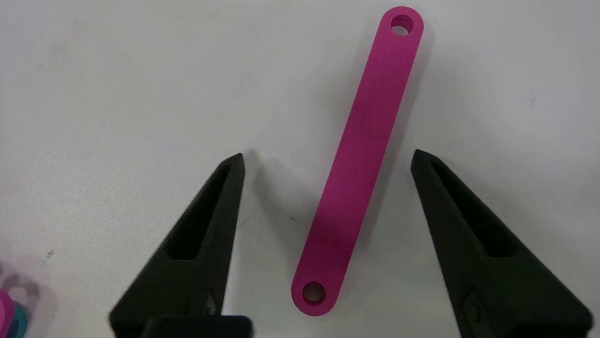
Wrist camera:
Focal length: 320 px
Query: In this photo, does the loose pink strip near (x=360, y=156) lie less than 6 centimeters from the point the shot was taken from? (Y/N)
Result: N
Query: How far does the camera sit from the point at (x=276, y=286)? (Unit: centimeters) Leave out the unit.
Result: 12.8
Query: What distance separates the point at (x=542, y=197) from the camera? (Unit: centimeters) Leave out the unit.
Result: 12.5
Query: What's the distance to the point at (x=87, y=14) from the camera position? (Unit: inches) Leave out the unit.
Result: 6.0
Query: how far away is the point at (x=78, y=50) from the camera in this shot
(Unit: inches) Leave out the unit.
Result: 5.9
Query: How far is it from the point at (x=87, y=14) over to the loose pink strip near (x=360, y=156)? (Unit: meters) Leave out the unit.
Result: 0.143
